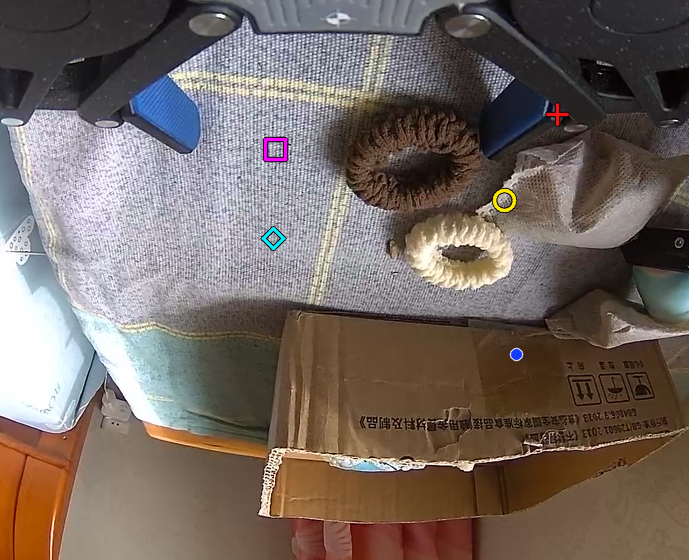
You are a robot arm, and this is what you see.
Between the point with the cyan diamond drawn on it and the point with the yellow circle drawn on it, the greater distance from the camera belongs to the point with the cyan diamond drawn on it.
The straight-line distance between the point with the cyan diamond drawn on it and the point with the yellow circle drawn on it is ten centimetres.
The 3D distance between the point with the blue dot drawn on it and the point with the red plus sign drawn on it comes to sixteen centimetres.
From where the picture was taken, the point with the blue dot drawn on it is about twenty-two centimetres away.
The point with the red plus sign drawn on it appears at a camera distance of nine centimetres.
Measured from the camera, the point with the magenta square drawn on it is sixteen centimetres away.
